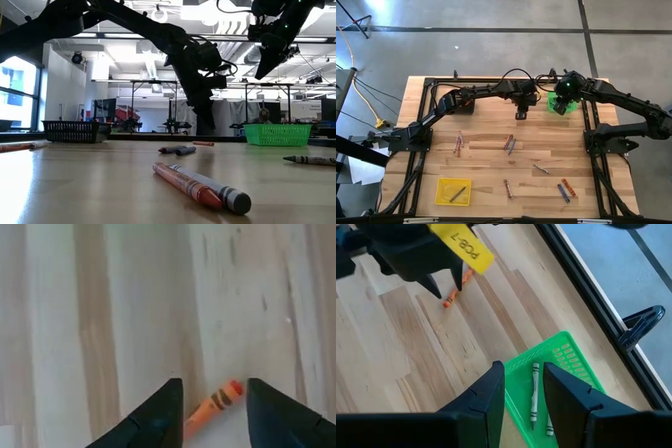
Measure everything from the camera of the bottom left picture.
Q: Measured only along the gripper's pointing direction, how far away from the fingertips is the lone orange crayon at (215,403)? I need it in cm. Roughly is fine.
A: To be level with the lone orange crayon at (215,403), the gripper must still advance 3cm.
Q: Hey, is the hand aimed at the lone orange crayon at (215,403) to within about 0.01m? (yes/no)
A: No.
